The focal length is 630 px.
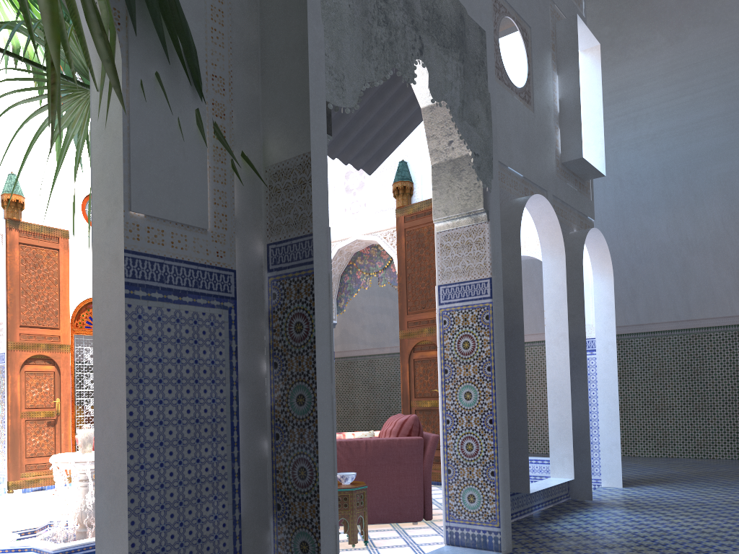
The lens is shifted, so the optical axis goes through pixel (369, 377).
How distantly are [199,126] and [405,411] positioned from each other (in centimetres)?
408

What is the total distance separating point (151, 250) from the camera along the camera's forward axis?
5.75 feet

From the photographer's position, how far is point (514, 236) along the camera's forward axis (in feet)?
11.1

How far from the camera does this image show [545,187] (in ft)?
13.2

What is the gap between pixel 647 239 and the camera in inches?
264

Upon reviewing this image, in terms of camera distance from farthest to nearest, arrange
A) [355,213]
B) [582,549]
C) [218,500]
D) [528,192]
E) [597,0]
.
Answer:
[597,0], [355,213], [528,192], [582,549], [218,500]

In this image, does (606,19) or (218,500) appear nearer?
(218,500)

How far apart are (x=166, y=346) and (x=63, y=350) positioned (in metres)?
4.98

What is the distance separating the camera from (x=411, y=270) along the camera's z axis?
18.7 feet

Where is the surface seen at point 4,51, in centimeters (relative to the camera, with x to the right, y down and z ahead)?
(-100, -89, 173)

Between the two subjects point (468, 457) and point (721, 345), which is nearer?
point (468, 457)

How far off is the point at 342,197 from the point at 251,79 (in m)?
4.31

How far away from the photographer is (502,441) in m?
2.76

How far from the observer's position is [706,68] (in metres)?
6.39

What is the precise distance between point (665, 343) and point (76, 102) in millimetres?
6048

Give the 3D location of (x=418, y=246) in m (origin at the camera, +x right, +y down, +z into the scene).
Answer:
(0.44, -1.17, 5.65)

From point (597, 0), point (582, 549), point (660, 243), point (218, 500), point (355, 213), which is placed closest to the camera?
point (218, 500)

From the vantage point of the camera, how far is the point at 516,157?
3699mm

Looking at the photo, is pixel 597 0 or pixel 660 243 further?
pixel 597 0

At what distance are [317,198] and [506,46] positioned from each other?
13.9 feet

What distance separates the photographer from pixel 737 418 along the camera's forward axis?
619 centimetres

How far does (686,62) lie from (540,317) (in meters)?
2.99

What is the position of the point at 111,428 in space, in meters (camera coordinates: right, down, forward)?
(-0.63, 0.13, 1.55)
